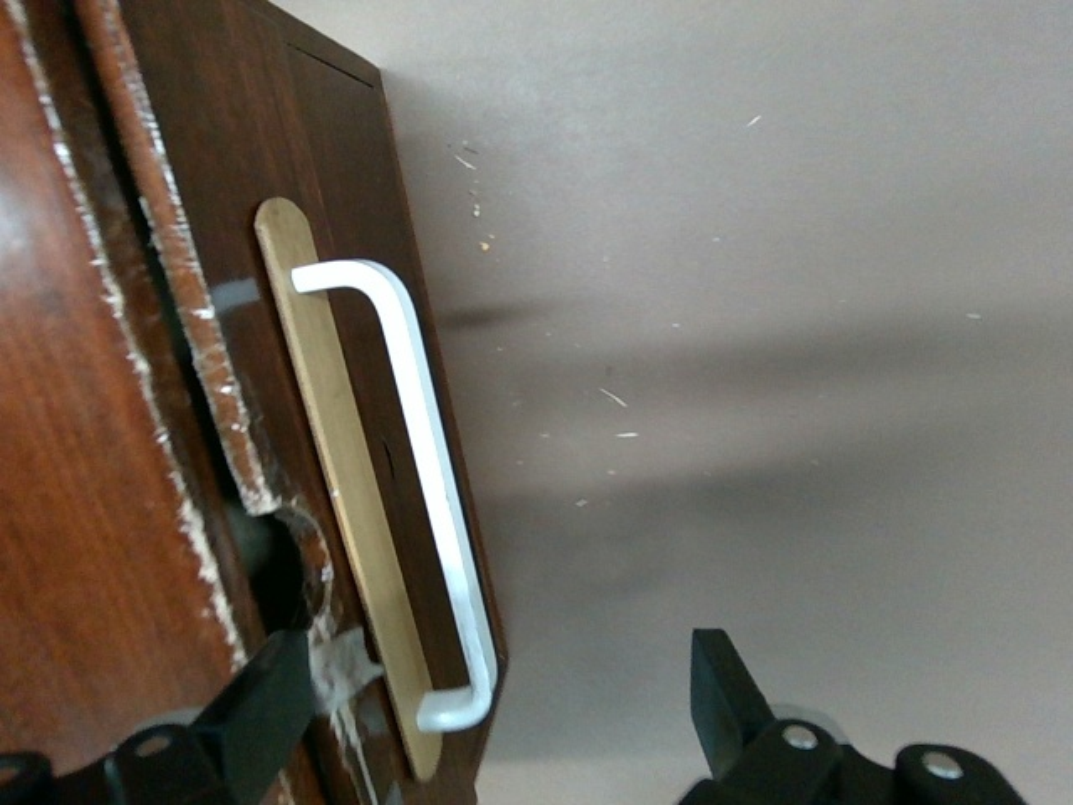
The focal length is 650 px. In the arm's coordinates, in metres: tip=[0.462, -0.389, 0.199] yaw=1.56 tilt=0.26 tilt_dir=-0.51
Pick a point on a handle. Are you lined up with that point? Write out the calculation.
Handle: at (445, 711)
Spot straight below the gripper: (569, 408)
Error right in the image ≈ -0.026 m
Error up in the image ≈ -0.051 m
Image right, in the arm's axes = (cos(yaw), sin(yaw)) = (cos(1.56), sin(1.56)) = (0.011, 1.000)
Image up, in the arm's axes = (-sin(yaw), cos(yaw)) = (-1.000, 0.011)
Move = error right × image right + error up × image up = -0.026 × (0.011, 1.000) + (-0.051) × (-1.000, 0.011) = (0.051, -0.027) m
New position = tip + move = (0.462, -0.389) + (0.051, -0.027) = (0.513, -0.416) m
Length of the move = √(0.051² + (-0.027)²) = 0.058 m
Lined up (within 0.02 m)? 0.058 ≥ 0.02, so no
